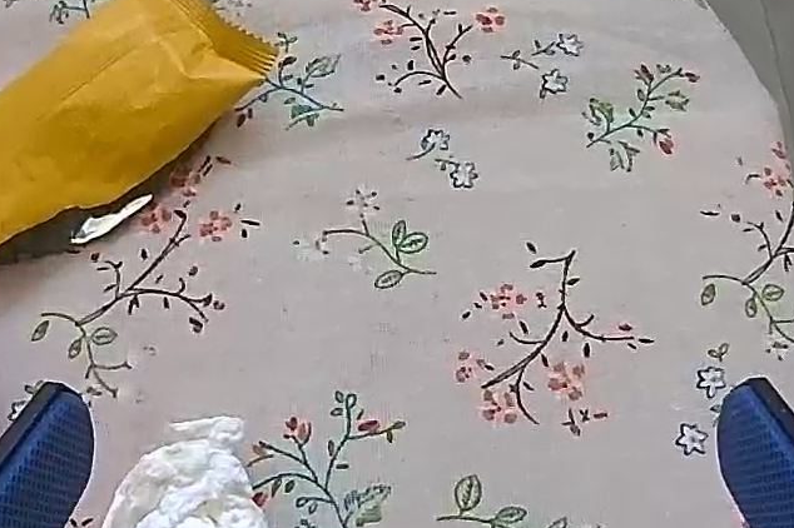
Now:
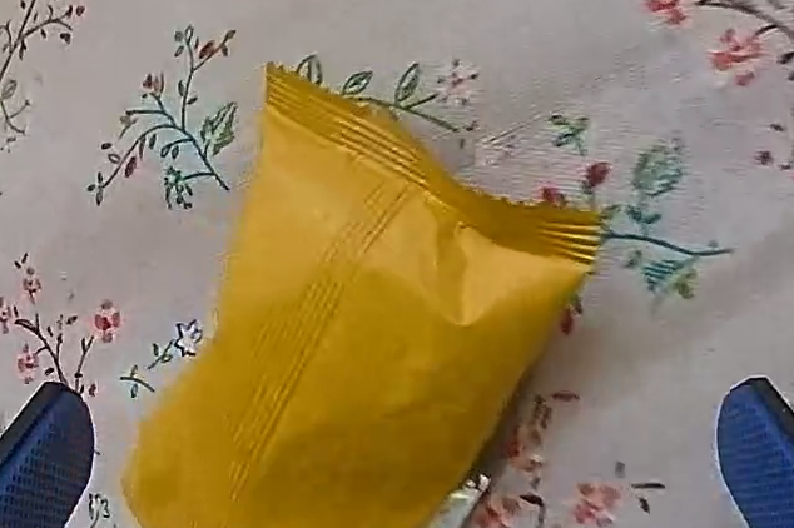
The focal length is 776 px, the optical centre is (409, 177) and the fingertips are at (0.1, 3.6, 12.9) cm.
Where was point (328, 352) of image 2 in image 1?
[113, 70]
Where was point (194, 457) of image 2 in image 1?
out of view
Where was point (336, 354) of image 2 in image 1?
[117, 72]
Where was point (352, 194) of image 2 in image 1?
[161, 14]
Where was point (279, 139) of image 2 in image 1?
out of view
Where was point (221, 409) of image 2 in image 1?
[29, 93]
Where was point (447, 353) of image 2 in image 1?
[175, 89]
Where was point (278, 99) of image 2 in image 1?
out of view
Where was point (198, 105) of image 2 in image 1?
out of view
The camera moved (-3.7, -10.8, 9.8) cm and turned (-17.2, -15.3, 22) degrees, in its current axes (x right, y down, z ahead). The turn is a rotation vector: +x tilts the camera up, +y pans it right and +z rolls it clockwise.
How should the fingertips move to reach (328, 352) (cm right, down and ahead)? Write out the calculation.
Match in image 1: (113, 70)
Lens distortion: significant, but it mostly cancels in the depth
Without the rotation = (113, 70) rotated by (17.2, 15.3, -22) degrees = (256, -79)
Disparity in y = -79 - 352 = -431 px
Pixels from centre = -79 - 177 = -256 px
Depth = (focal length * move down - pixels from centre * move ahead) / disparity = (776 * (-10.8) - (-256) * 9.8) / (-431) = (-8380.8 - (-2508.8)) / (-431) = -5872 / (-431) = 13.6 cm
Right of the camera = (x - centre x) * depth / focal length = (328 - 409) * 13.6 / 776 = -1.4 cm
Down from the camera = (y - centre y) * depth / focal length = (352 - 177) * 13.6 / 776 = 3.1 cm
Offset = (right, down, depth) - fingertips = (-1.4, 3.1, 13.6) - (0.1, 3.6, 12.9) = (-1.5, -0.5, 0.7) cm
Between the fingers? maybe
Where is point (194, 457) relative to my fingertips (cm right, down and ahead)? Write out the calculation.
Match in image 1: out of view, so can't triangulate
Depth: about 14.4 cm
Right of the camera: about -4.3 cm
Down from the camera: about 5.6 cm
Offset = (right, down, depth) - fingertips = (-4.3, 5.6, 14.4) - (0.1, 3.6, 12.9) = (-4.4, 2.0, 1.5) cm
Between the fingers? no
